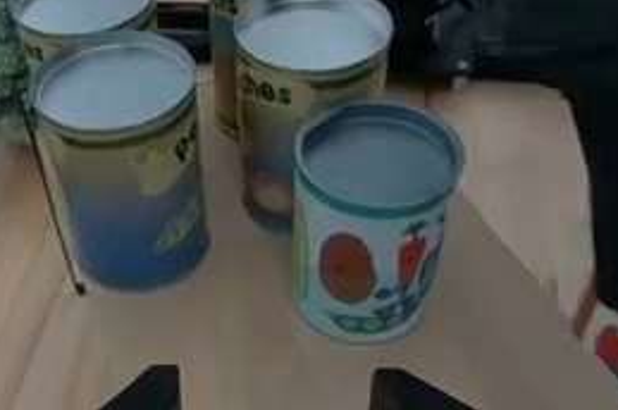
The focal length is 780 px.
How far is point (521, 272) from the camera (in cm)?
36.3
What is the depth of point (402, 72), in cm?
69.7
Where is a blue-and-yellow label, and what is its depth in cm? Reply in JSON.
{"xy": [125, 163], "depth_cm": 30.4}
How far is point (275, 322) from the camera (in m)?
0.351
